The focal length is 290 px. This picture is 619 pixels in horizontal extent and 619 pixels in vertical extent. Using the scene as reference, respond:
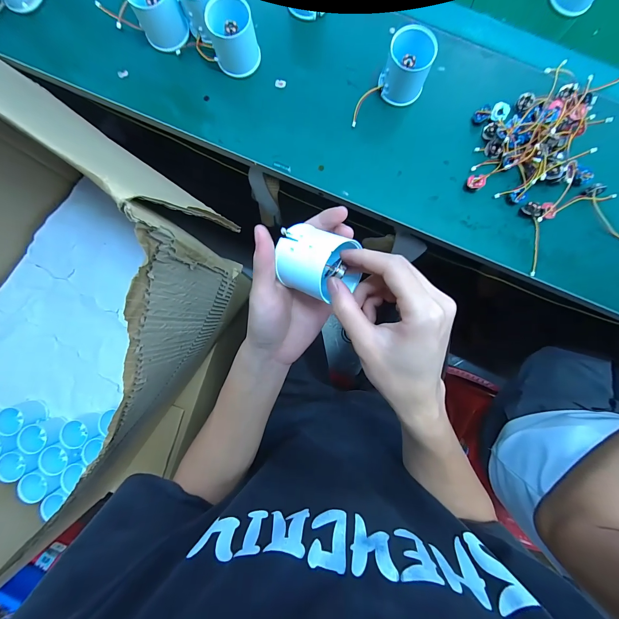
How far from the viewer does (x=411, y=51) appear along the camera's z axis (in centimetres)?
32.7

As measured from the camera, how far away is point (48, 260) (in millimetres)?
570

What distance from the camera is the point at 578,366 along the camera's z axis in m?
0.524

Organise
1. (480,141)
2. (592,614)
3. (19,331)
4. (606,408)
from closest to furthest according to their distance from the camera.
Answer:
(592,614)
(480,141)
(606,408)
(19,331)

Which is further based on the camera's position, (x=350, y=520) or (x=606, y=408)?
(x=606, y=408)

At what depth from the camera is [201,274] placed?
34.6 cm

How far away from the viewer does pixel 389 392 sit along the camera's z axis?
21.3 cm

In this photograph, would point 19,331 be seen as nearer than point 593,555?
No

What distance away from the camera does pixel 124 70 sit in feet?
1.206

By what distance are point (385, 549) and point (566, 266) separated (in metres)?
0.382

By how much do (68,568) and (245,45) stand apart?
529 millimetres

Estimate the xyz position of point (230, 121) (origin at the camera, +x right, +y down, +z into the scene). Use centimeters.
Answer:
(-10.1, -24.1, 36.5)

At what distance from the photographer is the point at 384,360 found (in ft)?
0.663

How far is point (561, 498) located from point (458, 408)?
0.395 meters

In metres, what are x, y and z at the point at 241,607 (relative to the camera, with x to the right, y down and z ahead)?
(-0.043, 0.189, 0.181)

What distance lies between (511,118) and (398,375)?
14.75 inches

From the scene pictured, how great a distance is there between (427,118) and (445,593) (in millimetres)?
480

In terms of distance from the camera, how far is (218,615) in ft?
0.578

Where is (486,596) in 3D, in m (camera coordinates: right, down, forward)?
(0.132, 0.214, 0.212)

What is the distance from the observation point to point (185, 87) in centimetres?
36.5

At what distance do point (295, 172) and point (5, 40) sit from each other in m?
0.410

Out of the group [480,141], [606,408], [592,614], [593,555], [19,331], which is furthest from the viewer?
[19,331]

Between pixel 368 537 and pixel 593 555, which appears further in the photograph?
pixel 593 555
